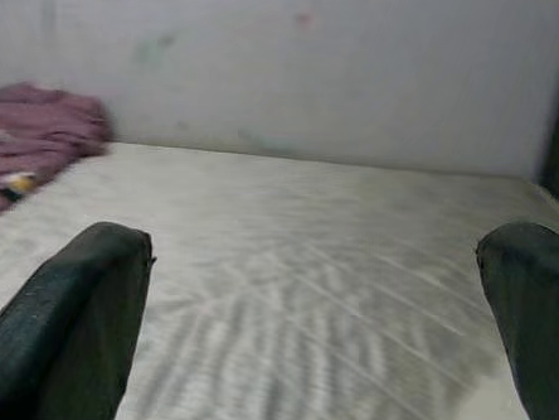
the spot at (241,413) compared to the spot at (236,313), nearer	spot at (241,413)
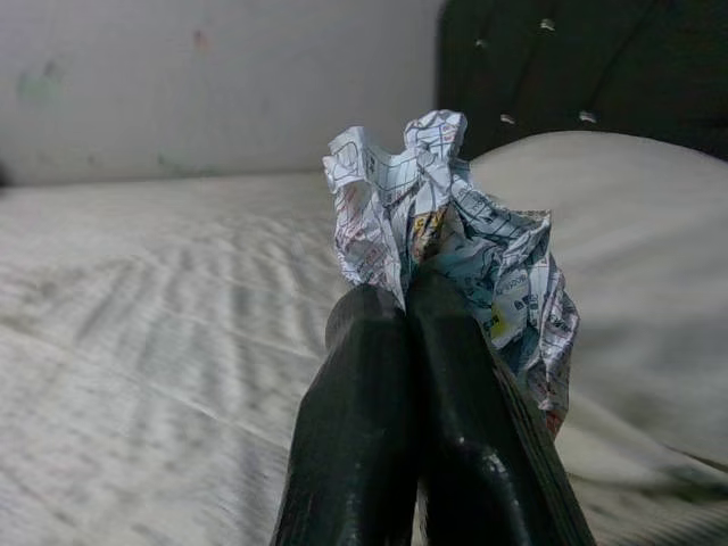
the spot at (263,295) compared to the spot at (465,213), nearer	spot at (465,213)
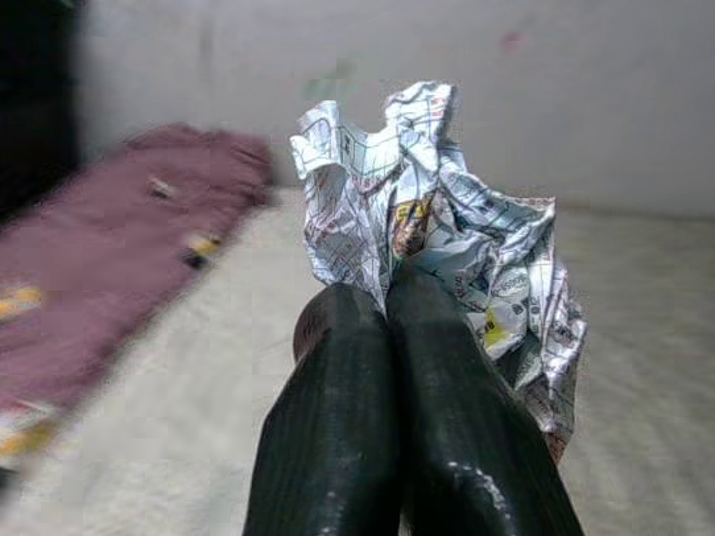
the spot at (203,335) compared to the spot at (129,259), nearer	spot at (203,335)
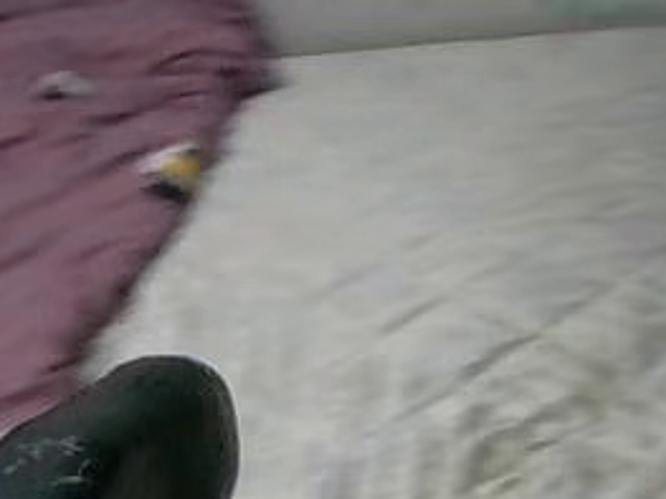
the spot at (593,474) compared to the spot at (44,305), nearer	spot at (593,474)
